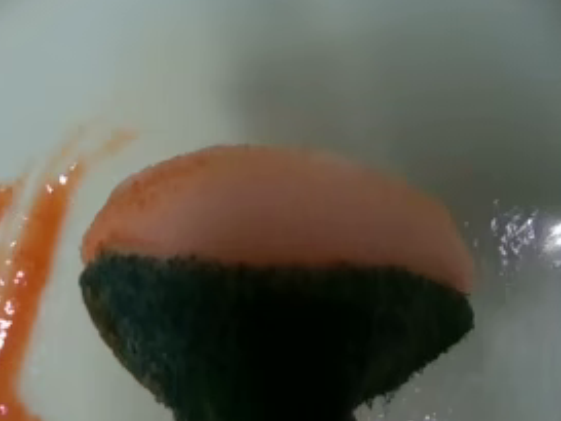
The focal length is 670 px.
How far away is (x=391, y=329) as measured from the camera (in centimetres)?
7.4

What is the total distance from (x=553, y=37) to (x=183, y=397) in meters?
0.092

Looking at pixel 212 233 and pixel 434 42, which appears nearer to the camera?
pixel 212 233

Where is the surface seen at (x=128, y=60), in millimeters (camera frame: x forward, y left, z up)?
(109, 25, 25)

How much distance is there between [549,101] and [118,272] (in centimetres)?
9.0

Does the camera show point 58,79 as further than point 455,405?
No

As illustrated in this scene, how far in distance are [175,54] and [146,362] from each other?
0.057 meters

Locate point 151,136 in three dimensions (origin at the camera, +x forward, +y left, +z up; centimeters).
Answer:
(11.4, 2.2, 1.3)

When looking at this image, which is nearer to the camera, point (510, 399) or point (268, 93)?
point (268, 93)

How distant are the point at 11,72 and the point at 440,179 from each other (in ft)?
0.258

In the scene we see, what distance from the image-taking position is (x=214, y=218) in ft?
0.240

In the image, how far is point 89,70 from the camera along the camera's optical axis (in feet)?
0.357

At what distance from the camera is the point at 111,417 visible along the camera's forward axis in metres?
0.129

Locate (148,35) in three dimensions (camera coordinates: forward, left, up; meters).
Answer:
(0.109, 0.022, 0.029)

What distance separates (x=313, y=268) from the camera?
0.233 ft

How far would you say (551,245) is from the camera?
13.6cm

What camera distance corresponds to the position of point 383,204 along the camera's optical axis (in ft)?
0.270

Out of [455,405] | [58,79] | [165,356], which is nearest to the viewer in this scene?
[165,356]

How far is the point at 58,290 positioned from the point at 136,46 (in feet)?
0.149

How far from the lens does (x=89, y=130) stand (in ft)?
0.367

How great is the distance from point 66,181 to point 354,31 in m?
0.056

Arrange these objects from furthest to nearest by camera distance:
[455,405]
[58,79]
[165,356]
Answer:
1. [455,405]
2. [58,79]
3. [165,356]

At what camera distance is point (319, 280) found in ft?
0.232
